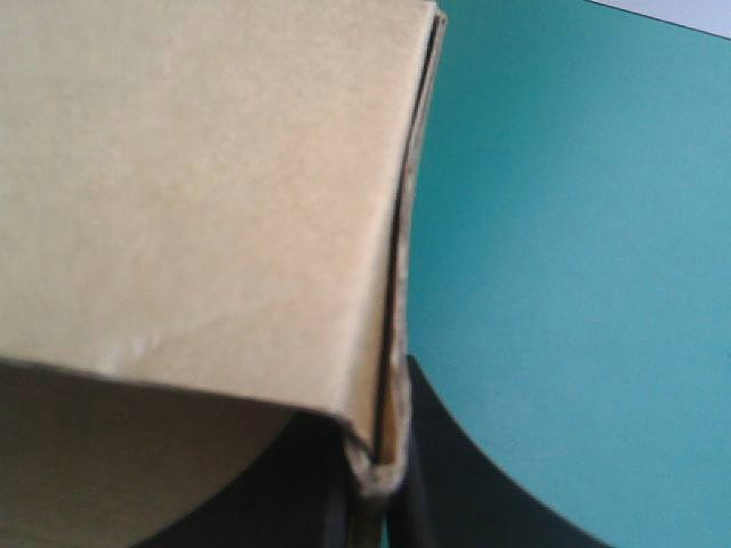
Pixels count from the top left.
viewer distance to the point at (x=493, y=481): 2.9 inches
deeper of the point at (x=504, y=177) and the point at (x=569, y=25): the point at (x=569, y=25)
viewer distance to the point at (x=538, y=126): 13.6 inches
the point at (x=623, y=320) depth value: 10.8 inches
the point at (x=492, y=147) camera distance: 13.4 inches
